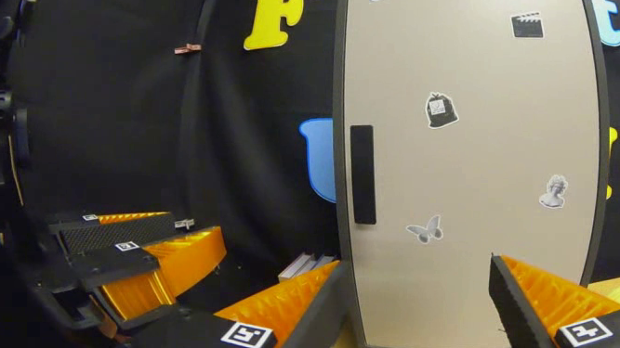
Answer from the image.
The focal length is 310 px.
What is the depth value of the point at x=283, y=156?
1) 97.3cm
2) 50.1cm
1) 97.3cm
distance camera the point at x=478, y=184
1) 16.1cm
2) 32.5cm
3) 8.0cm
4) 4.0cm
2) 32.5cm
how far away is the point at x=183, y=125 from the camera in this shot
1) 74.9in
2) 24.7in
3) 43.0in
3) 43.0in
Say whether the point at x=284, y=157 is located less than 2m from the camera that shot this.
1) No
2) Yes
2) Yes
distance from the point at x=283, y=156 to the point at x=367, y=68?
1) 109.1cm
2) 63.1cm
2) 63.1cm
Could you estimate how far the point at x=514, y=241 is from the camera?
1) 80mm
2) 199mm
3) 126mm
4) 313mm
4) 313mm
